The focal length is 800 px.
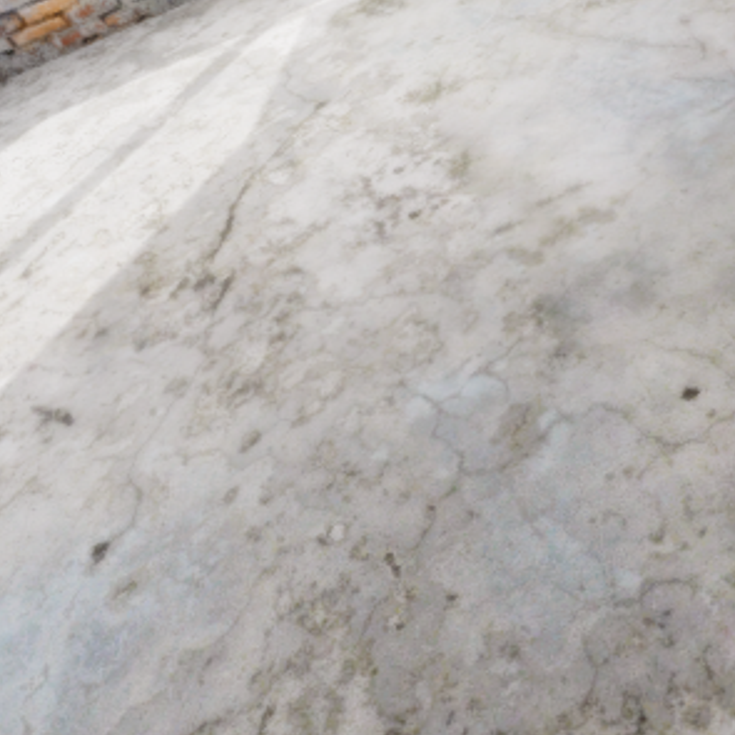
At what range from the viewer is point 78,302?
10.1ft

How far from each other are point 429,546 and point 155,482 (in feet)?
2.80

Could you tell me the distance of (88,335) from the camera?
291 centimetres

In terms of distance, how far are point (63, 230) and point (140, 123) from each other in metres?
0.72

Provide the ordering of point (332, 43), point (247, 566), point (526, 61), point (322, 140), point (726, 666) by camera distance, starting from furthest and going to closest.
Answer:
1. point (332, 43)
2. point (322, 140)
3. point (526, 61)
4. point (247, 566)
5. point (726, 666)

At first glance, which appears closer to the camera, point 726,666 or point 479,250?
point 726,666

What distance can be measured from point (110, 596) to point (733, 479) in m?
1.50

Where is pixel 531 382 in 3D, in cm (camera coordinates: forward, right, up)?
(200, 43, -4)

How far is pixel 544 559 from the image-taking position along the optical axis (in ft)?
5.58

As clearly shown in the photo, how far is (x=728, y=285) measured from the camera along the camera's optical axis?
6.27ft

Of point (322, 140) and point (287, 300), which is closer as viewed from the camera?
point (287, 300)

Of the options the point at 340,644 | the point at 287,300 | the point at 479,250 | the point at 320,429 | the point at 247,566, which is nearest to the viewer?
the point at 340,644

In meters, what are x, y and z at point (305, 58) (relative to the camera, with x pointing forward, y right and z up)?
(3.68, -0.27, 1.43)

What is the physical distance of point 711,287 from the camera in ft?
6.34

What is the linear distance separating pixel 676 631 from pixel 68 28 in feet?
15.1

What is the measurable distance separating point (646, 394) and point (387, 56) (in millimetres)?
2205

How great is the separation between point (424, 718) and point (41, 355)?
1.91m

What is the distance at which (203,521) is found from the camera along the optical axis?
218 centimetres

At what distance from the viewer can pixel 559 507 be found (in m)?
1.76

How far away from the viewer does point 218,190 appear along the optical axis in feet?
10.5

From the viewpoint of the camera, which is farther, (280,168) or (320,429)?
(280,168)

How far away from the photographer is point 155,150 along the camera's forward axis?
3622 millimetres

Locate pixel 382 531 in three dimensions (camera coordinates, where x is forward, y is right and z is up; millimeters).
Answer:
(1922, 52, -372)
